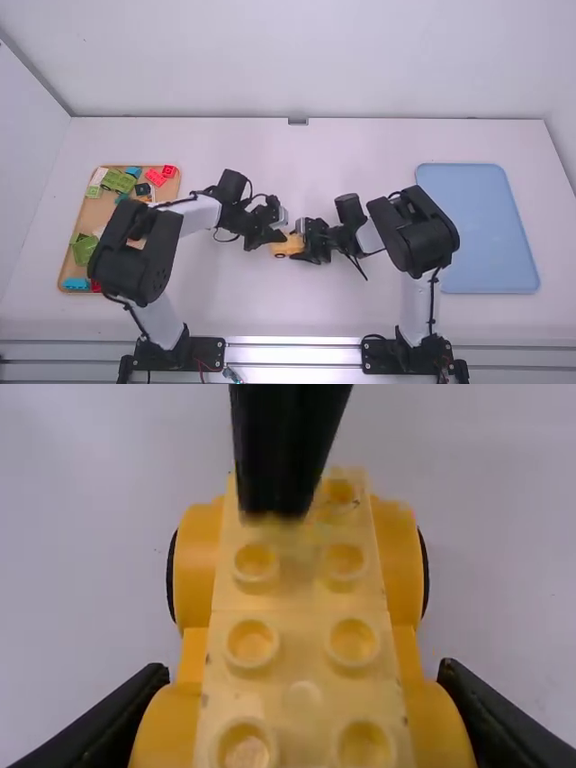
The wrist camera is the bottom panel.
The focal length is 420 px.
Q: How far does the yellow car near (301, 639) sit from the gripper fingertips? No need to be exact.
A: 3 centimeters.
